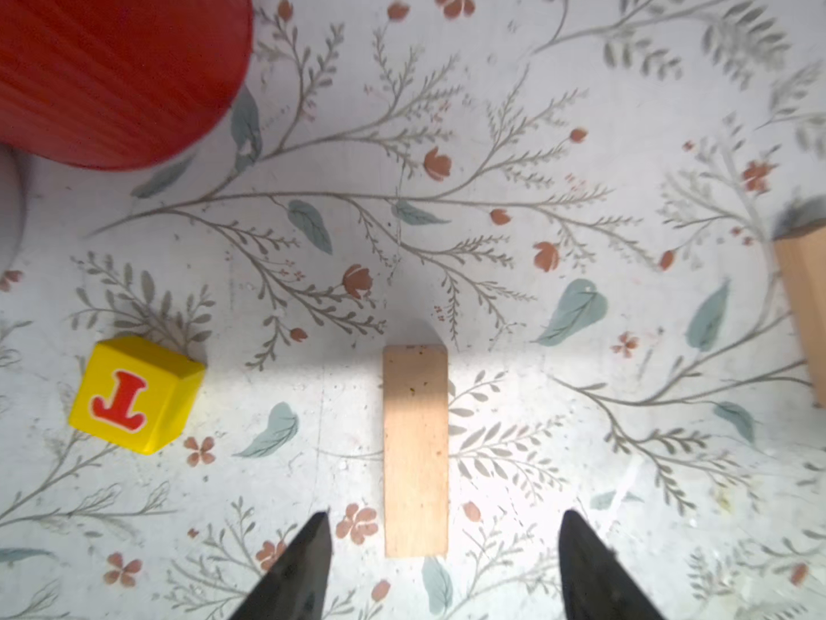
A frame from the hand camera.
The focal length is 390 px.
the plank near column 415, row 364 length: 0.076 m
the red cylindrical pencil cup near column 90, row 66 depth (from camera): 0.099 m
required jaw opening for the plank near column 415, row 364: 0.024 m
